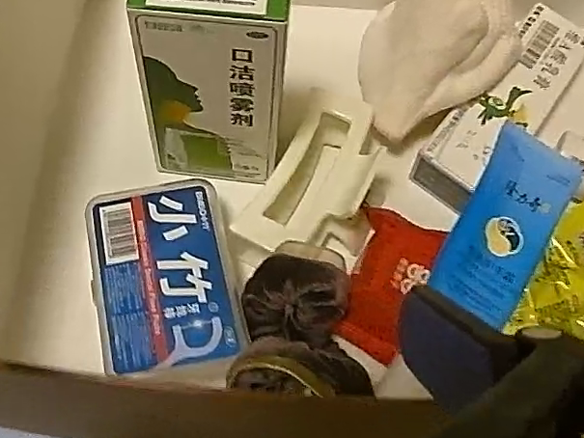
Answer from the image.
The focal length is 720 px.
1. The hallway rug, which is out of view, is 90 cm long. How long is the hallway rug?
90 cm
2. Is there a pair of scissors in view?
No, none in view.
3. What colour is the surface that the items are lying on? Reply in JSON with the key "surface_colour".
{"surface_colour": "white"}
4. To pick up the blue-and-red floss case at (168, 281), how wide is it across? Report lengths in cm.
5.4 centimeters.
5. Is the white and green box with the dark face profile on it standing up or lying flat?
Standing up
